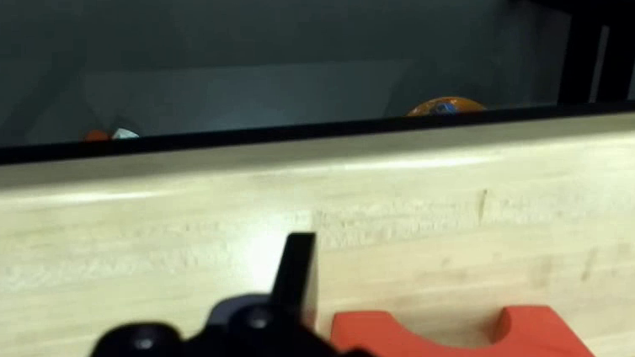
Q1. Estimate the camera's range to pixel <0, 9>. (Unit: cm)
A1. 117.2 centimeters

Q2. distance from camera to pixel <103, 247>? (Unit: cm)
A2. 32.4 centimeters

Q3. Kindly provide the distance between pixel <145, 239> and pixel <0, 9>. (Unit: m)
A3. 1.026 meters

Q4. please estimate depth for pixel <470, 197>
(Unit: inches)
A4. 14.0 inches

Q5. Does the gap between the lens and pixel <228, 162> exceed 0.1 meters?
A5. yep

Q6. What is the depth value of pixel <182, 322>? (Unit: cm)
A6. 35.2 centimeters

